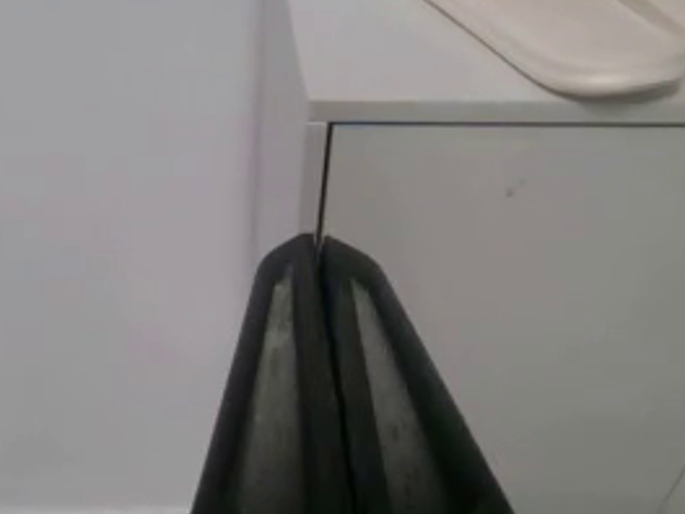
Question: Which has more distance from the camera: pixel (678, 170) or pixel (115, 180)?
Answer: pixel (115, 180)

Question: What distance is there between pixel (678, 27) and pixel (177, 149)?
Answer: about 42.4 centimetres

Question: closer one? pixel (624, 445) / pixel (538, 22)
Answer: pixel (538, 22)

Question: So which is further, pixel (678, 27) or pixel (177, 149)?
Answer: pixel (177, 149)

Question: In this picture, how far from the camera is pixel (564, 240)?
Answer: about 45.6 centimetres

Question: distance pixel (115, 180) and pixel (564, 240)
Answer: about 43.1 centimetres

